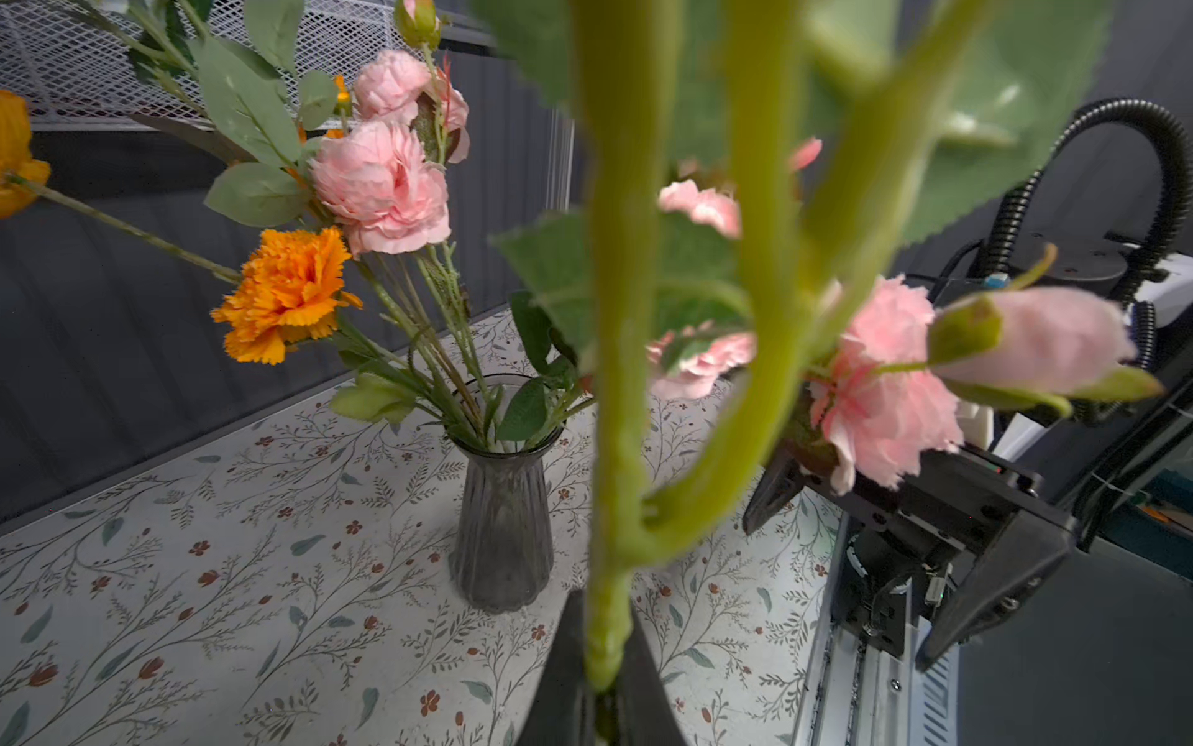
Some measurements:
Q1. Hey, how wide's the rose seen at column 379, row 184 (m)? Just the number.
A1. 0.060

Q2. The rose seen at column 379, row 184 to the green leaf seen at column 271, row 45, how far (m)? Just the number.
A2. 0.092

